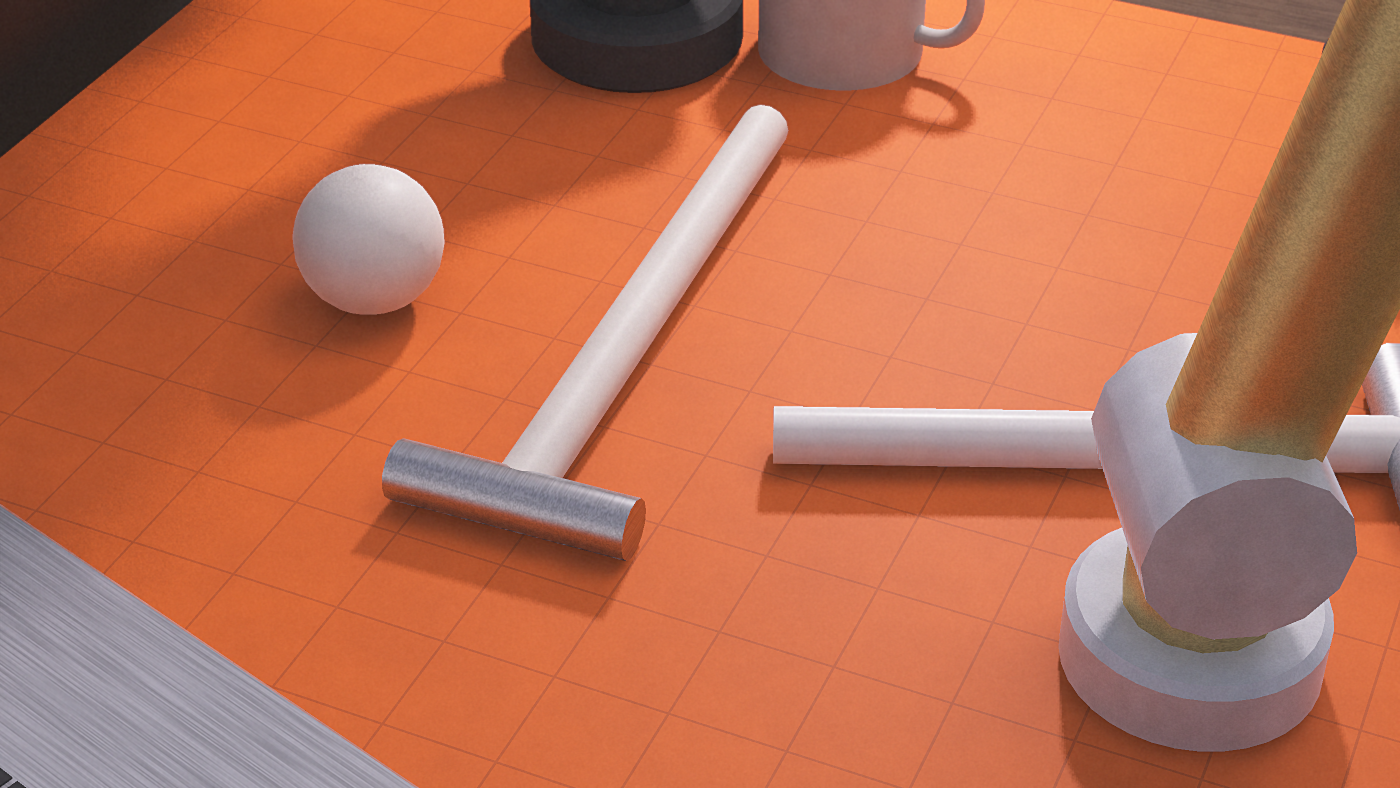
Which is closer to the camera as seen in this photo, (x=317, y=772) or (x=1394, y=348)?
(x=317, y=772)

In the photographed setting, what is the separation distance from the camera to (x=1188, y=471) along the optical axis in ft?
2.814

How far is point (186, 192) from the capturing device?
1.225m

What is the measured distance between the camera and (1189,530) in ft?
2.810

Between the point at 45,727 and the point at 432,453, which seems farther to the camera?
the point at 432,453

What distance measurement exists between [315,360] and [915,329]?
280mm

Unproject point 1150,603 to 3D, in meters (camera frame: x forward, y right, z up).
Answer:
(0.877, 0.164, -0.076)

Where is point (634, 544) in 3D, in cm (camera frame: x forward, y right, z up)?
(100.8, -2.7, -6.3)

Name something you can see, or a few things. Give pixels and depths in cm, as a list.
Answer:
- ball (368, 239): 109.5 cm

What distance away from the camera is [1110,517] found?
1.028 m

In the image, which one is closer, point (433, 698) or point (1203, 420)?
point (1203, 420)

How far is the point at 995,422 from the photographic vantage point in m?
1.039

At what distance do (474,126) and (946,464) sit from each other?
0.364 meters

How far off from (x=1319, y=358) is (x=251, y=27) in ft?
2.391

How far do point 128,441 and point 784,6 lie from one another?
43.2 centimetres

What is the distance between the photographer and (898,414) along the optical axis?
1.043m

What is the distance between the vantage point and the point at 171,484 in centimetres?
104.7

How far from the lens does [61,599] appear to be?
97.3 centimetres
